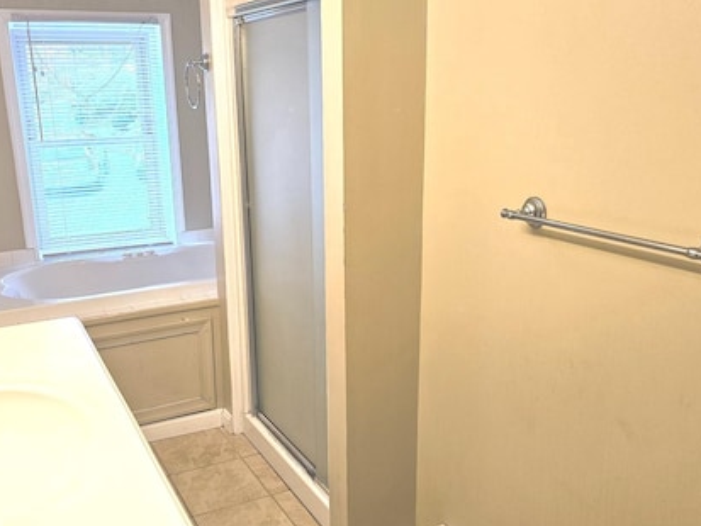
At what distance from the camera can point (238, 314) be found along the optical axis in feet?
8.93

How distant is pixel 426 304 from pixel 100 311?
4.62 ft

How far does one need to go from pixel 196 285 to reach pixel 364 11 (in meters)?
1.58

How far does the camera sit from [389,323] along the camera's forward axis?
1.91 metres

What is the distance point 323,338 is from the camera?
7.20ft

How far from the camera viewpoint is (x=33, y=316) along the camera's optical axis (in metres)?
2.67

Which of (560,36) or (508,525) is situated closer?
(560,36)

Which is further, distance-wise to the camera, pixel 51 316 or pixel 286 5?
pixel 51 316

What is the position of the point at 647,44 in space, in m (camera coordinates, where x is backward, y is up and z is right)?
(-1.26, 0.39, 0.52)

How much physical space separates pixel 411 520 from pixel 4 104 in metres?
2.96

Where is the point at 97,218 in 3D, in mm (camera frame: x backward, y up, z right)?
(-3979, 266, -1497)

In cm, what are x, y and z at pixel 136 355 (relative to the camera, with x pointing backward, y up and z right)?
(-275, -38, -87)

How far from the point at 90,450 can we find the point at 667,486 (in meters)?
1.05

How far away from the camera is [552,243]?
1.52m

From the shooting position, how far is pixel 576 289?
58.1 inches

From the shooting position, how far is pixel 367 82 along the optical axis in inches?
67.9

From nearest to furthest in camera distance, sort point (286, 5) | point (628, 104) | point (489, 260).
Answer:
point (628, 104), point (489, 260), point (286, 5)

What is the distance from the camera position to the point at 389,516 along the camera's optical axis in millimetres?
2068

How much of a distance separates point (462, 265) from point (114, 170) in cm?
284

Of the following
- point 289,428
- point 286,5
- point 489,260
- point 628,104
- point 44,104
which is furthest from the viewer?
point 44,104

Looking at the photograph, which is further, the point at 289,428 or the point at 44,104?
the point at 44,104

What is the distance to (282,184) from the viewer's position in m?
2.35

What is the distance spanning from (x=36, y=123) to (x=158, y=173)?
74cm
